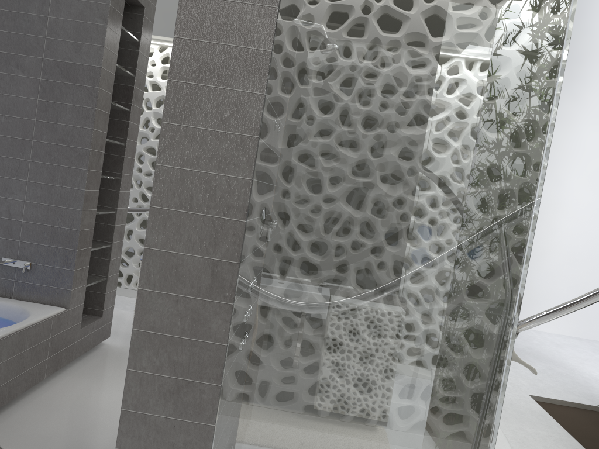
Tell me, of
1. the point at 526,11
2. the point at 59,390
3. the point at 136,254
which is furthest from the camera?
the point at 136,254

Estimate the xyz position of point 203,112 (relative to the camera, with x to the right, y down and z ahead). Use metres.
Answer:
(-0.30, -0.35, 1.62)

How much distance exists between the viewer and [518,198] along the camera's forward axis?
1.59 metres

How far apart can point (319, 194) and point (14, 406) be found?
2.42 metres

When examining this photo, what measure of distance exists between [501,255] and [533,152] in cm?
33

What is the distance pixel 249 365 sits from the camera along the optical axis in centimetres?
166

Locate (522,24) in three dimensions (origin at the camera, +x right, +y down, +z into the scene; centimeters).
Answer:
(67, -60, 156)

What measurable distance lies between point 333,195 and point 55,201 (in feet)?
8.08

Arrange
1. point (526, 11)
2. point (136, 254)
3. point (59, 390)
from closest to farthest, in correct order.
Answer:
point (526, 11)
point (59, 390)
point (136, 254)

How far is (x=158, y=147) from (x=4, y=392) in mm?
2017

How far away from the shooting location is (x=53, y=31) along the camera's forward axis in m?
3.34

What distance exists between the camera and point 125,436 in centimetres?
168

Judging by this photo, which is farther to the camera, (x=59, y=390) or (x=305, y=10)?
(x=59, y=390)

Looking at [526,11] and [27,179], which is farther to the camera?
[27,179]

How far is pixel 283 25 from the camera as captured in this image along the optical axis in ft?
5.24

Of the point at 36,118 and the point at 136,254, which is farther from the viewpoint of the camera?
the point at 136,254

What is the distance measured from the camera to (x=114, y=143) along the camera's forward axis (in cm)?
383

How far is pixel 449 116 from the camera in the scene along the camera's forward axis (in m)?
1.59

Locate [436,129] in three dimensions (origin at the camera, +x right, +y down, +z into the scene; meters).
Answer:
(0.42, -0.29, 1.59)

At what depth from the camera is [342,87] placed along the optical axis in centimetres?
160

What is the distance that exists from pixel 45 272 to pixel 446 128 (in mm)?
2867

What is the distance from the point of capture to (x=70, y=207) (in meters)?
3.39

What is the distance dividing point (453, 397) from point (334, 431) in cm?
39
